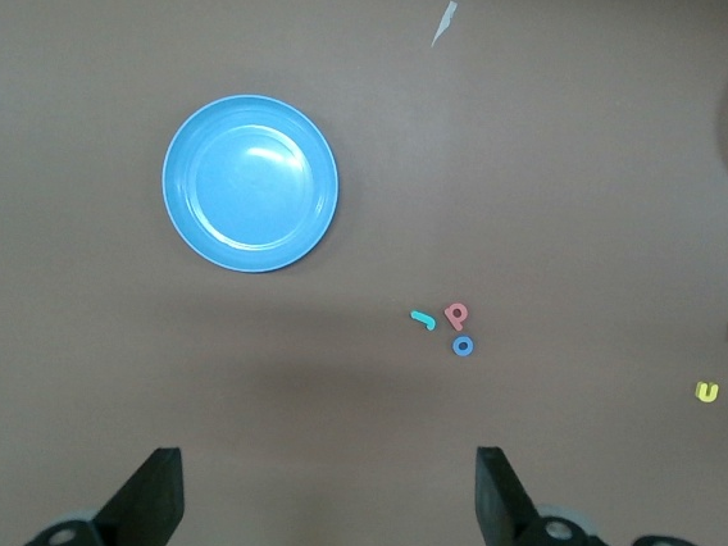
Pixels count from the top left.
Q: What's the z-distance of the spot at pixel (x=637, y=46) from the camera?
A: about 0.577 m
Q: Tell me the distance from the viewpoint to the spot at pixel (x=478, y=0).
A: about 0.566 m
Q: The spot at pixel (x=521, y=58) — depth?
A: about 0.576 m
Q: Can you tell if the spot at pixel (x=665, y=178) is more than 0.3 m away from the camera?
A: yes
Q: Distance of the spot at pixel (x=655, y=192) from the lens?
A: about 0.601 m
Q: What is the distance between the camera and the spot at pixel (x=189, y=500)?
A: about 0.641 m
Q: Depth to the spot at pixel (x=435, y=162), please.
A: about 0.590 m
